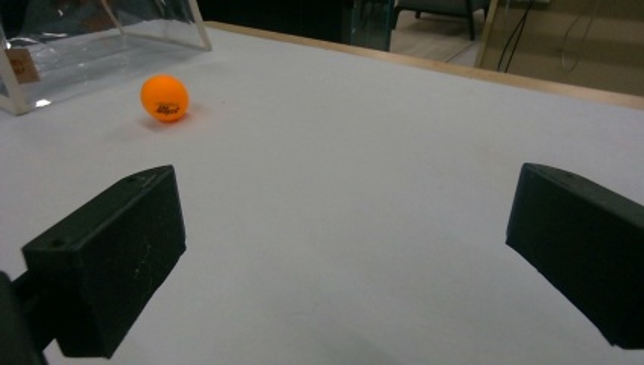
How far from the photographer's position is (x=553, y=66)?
3.773 ft

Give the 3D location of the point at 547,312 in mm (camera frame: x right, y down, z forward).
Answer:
(103, 58, 148)

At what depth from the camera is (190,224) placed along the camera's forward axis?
0.198 m

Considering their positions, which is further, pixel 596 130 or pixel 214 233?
pixel 596 130

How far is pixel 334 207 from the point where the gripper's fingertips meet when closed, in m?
0.096

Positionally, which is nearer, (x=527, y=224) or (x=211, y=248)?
(x=527, y=224)

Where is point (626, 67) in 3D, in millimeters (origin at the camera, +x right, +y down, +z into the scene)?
(966, -366, 1036)

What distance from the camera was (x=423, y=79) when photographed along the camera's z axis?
0.374 meters

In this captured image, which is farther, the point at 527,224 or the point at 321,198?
the point at 321,198

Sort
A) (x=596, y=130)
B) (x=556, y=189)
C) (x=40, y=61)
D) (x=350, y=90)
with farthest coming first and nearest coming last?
(x=40, y=61) > (x=350, y=90) > (x=596, y=130) > (x=556, y=189)

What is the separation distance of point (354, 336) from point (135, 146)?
23.2 centimetres

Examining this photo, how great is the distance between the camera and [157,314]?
0.152 metres

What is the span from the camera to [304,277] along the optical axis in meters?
0.167

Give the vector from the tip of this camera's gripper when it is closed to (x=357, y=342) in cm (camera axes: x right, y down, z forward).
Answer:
(0.7, 6.0, 2.8)

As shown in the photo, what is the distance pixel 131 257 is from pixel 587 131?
33.5 cm

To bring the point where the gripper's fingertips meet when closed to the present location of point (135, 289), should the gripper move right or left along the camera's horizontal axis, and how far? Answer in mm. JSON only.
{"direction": "left", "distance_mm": 47}

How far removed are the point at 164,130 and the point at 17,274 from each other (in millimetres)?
157

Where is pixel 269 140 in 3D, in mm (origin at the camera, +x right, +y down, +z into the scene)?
(-42, -36, 274)

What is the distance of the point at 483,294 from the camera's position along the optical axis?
156 mm

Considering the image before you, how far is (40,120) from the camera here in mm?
314

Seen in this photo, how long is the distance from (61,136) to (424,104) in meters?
0.334

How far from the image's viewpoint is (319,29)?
1527 millimetres

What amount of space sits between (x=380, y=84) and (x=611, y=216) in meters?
0.324

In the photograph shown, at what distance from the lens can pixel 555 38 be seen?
1111 millimetres

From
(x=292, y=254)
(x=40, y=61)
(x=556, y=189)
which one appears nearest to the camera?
(x=556, y=189)

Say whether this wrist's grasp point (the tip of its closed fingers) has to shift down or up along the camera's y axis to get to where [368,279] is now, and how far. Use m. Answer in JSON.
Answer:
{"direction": "down", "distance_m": 0.040}

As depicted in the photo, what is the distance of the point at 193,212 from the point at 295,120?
0.434ft
